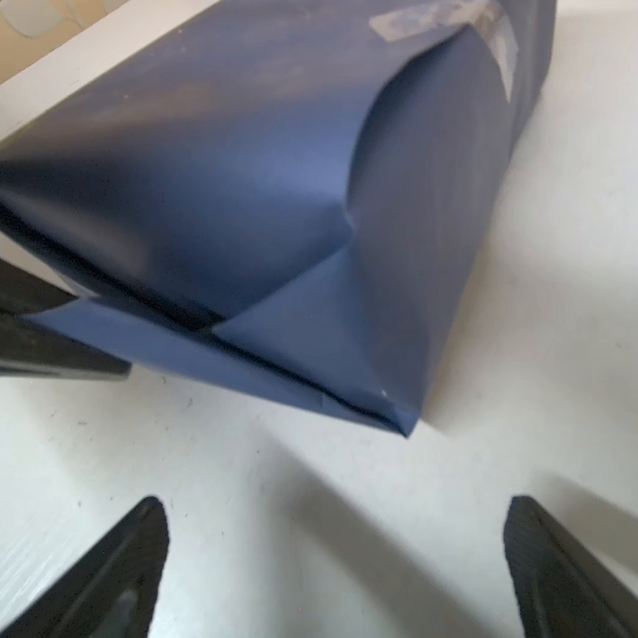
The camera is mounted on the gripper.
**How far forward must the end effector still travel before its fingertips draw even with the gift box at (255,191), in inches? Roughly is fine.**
1 inch

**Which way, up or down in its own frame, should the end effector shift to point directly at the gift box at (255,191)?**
up

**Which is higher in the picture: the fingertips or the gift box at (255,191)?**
the gift box at (255,191)

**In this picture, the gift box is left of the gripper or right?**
left

